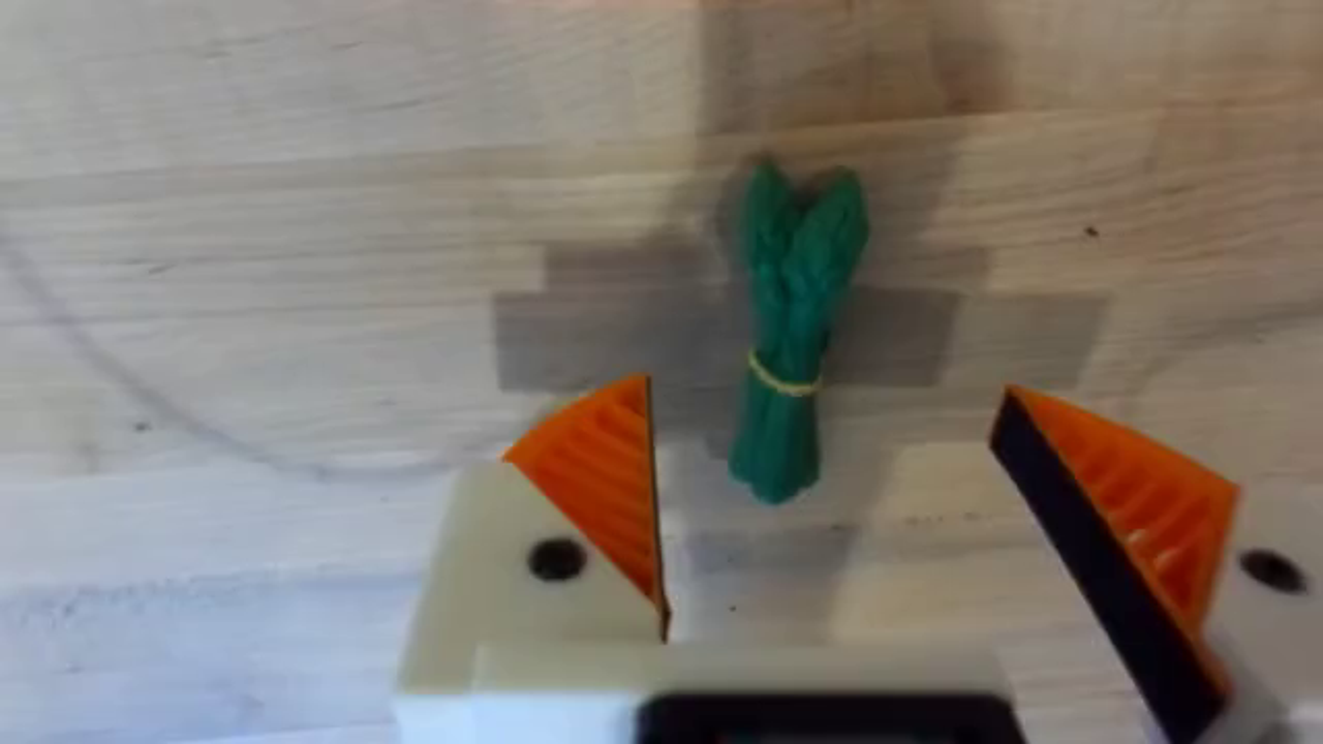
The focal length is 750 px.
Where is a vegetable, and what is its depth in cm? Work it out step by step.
Location: (788, 329)
Edges: (750, 489), (810, 191)
Size in pixels = sqrt((810 - 750)^2 + (489 - 191)^2) = 304 px
Physical size ≈ 8.8 cm
Depth = focal length * physical size / size in pixels = 750 * 8.8 / 304 = 21.7 cm
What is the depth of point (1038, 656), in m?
0.308
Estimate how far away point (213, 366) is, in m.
0.219
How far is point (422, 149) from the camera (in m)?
0.191
